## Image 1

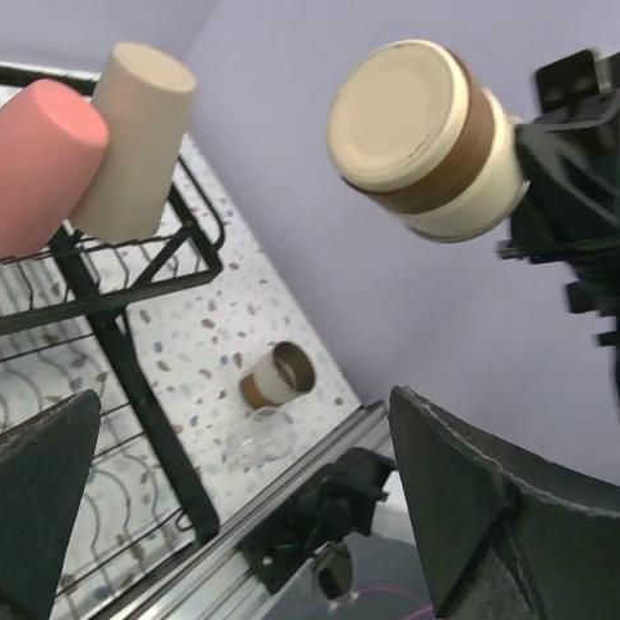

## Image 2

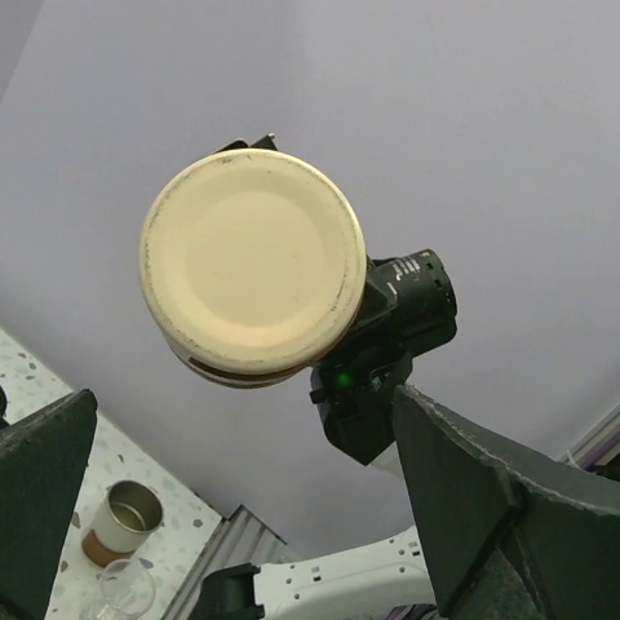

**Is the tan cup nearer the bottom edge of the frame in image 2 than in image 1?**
yes

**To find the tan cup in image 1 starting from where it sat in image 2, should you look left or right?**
right

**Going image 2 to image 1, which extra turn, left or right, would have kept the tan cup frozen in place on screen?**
right

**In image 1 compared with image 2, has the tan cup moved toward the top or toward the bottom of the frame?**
toward the top

